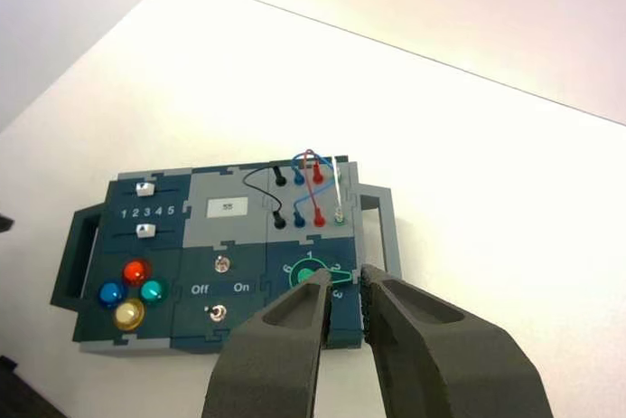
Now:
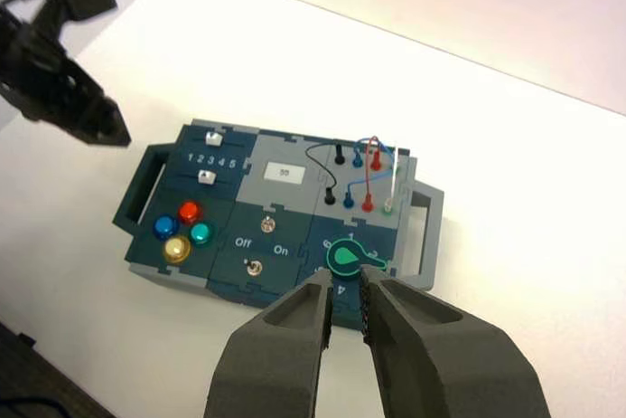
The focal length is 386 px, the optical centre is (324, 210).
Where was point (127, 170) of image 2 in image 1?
hidden
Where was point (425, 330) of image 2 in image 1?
on the gripper
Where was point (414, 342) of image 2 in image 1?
on the gripper
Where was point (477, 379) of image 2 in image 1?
on the gripper
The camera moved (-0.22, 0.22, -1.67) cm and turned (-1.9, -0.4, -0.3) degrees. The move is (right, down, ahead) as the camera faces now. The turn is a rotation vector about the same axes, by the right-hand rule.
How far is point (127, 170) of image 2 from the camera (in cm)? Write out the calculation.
Match in image 1: hidden, so can't triangulate
Estimated depth ~ 61.7 cm
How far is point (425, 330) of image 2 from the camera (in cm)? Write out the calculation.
Match in image 1: it moves with the camera, so can't triangulate
Estimated depth ~ 8.4 cm
